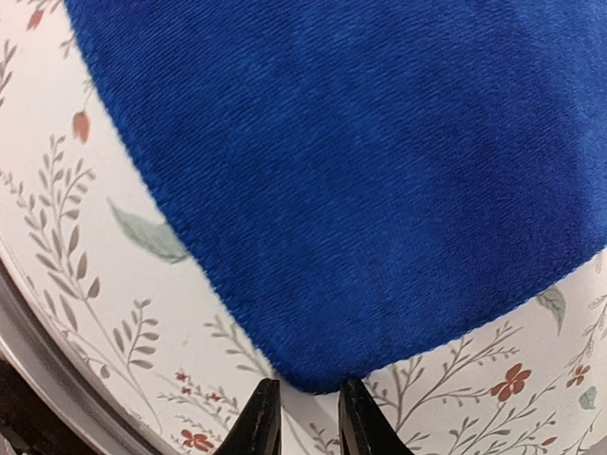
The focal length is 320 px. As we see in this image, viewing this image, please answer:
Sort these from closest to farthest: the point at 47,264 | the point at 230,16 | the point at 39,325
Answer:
the point at 230,16 < the point at 47,264 < the point at 39,325

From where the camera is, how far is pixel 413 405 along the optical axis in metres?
0.10

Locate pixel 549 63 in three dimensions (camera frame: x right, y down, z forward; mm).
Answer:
(69, -46, 65)

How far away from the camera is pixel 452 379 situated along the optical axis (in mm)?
97

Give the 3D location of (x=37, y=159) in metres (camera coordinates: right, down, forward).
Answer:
(-0.083, -0.020, 0.075)

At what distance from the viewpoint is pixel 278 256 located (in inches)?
3.23

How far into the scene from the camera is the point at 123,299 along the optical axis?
88mm

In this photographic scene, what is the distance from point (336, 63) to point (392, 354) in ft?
0.27

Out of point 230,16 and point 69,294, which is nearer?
point 230,16

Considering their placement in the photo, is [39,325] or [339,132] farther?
[39,325]

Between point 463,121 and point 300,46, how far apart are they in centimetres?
4.4

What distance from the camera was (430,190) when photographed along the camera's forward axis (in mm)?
76

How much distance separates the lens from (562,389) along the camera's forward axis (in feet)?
0.34

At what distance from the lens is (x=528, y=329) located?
3.59 inches

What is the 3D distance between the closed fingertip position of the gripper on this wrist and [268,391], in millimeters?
18

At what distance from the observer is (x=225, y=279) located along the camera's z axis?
0.08m

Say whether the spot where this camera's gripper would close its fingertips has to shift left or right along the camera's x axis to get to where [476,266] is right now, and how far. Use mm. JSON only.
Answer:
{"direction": "right", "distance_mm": 47}

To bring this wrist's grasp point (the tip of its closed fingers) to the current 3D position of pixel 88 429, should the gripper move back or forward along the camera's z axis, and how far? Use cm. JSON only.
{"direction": "forward", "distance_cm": 2.3}

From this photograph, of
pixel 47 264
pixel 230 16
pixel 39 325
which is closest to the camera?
pixel 230 16

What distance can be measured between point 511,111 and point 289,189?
62 millimetres

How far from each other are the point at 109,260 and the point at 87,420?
0.11 m

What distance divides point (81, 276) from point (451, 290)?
0.11m

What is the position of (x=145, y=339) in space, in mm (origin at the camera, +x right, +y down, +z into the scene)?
(-52, 37, 92)

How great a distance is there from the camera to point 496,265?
82 millimetres

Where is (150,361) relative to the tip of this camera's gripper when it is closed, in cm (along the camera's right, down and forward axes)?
(-5.4, -0.6, 0.2)

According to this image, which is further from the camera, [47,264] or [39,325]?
[39,325]

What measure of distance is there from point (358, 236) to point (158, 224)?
53mm
